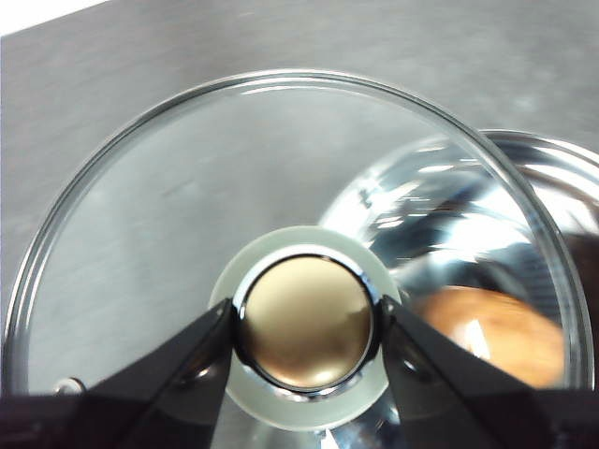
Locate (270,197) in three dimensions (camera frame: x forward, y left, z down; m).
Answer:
(0.392, 0.033, -0.025)

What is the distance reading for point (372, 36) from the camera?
1.429 feet

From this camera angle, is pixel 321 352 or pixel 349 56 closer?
pixel 321 352

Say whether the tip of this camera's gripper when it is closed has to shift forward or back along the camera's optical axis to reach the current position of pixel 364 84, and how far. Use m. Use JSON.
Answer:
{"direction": "forward", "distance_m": 0.044}

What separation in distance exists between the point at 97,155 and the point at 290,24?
0.333m

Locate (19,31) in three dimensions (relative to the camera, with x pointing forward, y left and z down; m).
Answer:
(0.437, 0.297, -0.200)

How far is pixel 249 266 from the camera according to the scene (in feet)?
0.420

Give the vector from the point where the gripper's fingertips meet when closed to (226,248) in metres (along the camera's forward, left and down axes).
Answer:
(0.246, 0.072, -0.006)

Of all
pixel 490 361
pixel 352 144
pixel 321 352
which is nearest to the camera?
pixel 321 352

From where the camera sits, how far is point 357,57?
16.91 inches

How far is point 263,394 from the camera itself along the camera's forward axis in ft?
0.400

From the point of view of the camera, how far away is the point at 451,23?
0.438 meters

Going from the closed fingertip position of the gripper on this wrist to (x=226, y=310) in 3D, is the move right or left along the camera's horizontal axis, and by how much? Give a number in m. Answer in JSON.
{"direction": "left", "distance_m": 0.022}

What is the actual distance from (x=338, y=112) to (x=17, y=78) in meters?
0.321

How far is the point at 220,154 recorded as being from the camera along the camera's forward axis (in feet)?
1.322

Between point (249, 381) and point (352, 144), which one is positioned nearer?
point (249, 381)

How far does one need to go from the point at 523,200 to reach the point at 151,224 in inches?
12.25

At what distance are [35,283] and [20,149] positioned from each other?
312 millimetres

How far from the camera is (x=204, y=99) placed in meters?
0.175

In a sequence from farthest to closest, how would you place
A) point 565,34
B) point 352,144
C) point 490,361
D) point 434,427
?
point 565,34, point 352,144, point 490,361, point 434,427

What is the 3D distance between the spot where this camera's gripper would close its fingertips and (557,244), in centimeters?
10.7

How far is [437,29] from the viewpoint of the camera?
1.433ft

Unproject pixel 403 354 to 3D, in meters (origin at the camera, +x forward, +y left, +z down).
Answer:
(0.102, -0.023, 0.031)

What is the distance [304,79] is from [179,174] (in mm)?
250

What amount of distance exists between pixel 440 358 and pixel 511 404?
29 mm

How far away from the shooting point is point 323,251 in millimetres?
121

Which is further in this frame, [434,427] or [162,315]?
[162,315]
